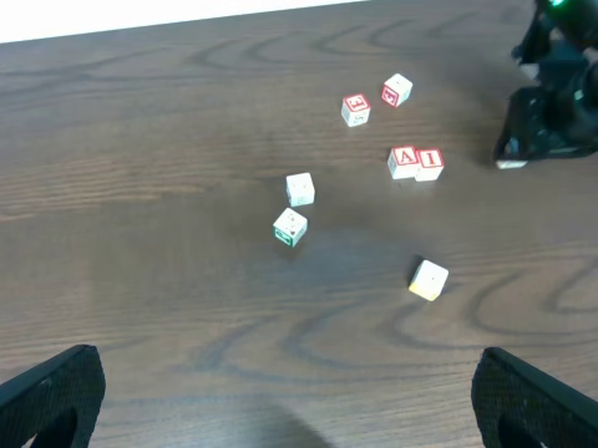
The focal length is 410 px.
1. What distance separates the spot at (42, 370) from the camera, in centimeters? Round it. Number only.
8
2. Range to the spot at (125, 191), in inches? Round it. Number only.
21
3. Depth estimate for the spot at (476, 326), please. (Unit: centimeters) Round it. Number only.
46
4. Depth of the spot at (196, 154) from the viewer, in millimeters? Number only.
560
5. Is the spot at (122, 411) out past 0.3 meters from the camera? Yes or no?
Yes.
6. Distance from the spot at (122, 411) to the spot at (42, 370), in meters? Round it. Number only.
0.40
